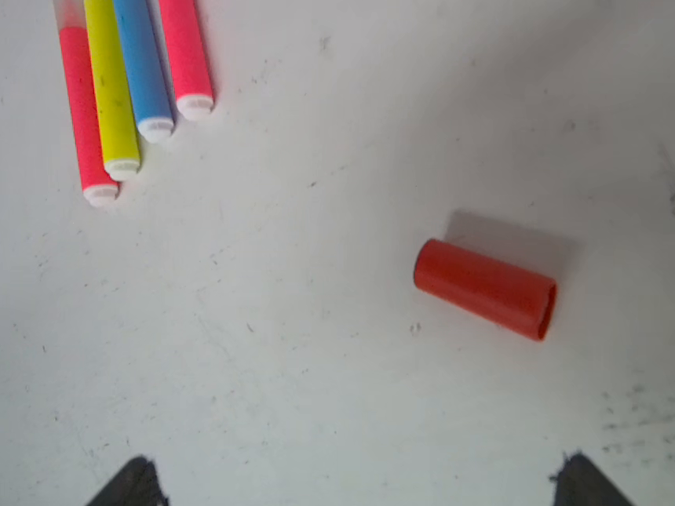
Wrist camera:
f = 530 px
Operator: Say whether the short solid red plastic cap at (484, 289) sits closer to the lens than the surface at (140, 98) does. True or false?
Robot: true
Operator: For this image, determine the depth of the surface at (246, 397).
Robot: ~0.214 m
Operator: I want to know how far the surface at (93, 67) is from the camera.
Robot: ~0.263 m
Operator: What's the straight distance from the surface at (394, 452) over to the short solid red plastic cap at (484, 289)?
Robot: ~0.062 m
